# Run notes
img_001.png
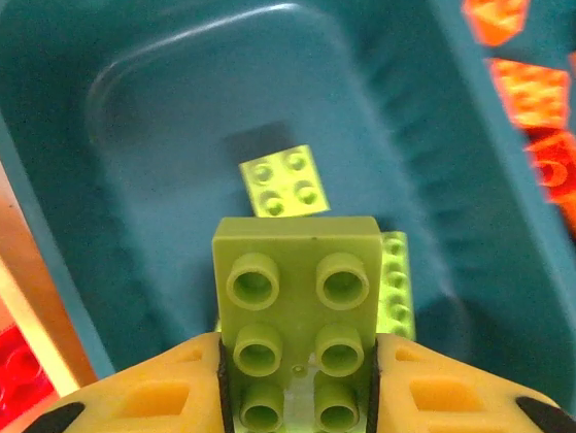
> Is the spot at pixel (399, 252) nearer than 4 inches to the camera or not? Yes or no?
no
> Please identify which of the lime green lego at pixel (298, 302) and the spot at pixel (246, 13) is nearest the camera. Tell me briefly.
The lime green lego at pixel (298, 302) is closest.
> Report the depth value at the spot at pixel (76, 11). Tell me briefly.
I'd say 5.8 inches.
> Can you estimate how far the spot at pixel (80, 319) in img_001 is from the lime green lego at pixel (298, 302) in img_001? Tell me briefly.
Just about 3.2 inches.
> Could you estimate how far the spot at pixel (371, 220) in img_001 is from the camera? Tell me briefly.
3.2 inches.
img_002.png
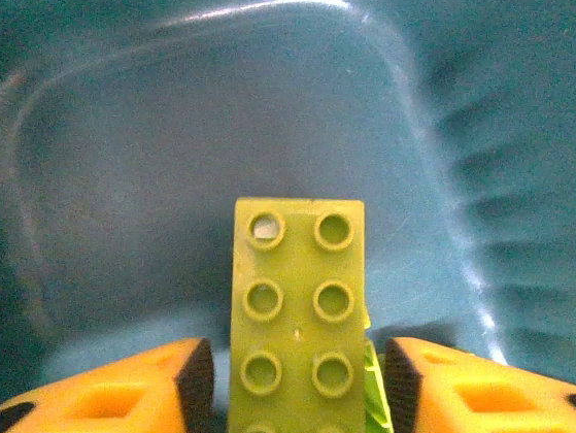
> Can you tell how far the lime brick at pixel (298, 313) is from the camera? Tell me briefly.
3.3 inches or so.
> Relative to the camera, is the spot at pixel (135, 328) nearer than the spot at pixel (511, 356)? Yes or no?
yes
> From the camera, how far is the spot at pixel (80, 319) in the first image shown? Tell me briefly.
It's roughly 4.9 inches from the lens.
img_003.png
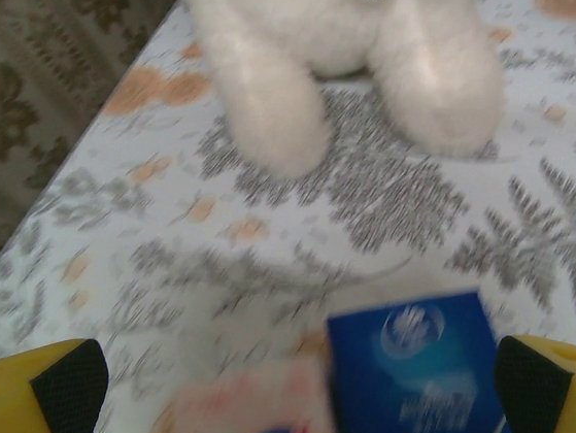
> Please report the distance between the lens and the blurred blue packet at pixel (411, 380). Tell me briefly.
It's 4.8 inches away.
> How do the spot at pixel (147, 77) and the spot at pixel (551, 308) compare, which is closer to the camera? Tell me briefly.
the spot at pixel (551, 308)
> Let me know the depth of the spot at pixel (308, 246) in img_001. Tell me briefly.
2.9 inches.
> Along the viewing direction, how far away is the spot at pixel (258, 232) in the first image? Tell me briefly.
Approximately 3.0 inches.
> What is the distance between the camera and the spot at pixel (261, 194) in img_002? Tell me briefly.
It's roughly 5.0 inches from the lens.
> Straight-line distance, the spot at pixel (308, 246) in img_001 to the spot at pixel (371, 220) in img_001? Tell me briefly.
Close to 0.6 inches.
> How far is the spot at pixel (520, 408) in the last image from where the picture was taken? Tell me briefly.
That's 3.3 inches.
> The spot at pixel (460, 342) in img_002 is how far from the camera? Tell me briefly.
Its depth is about 5.5 inches.
